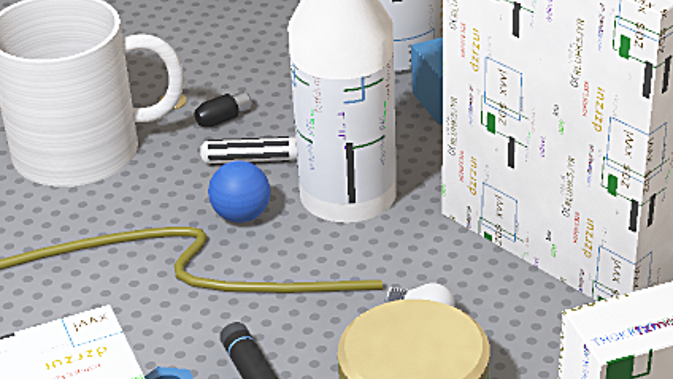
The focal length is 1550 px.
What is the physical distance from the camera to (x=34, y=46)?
107.3 cm

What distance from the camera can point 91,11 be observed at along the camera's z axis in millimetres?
1059

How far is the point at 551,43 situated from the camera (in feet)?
2.828

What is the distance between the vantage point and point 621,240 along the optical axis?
2.927ft

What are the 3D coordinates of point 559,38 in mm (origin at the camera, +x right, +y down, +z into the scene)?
(123, -83, 856)

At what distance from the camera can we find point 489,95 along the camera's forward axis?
0.921 m

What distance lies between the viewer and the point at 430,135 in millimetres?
1081

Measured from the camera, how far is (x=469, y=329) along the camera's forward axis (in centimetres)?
86.7

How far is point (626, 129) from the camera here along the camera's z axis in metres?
0.849

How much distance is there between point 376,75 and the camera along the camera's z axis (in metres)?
0.948
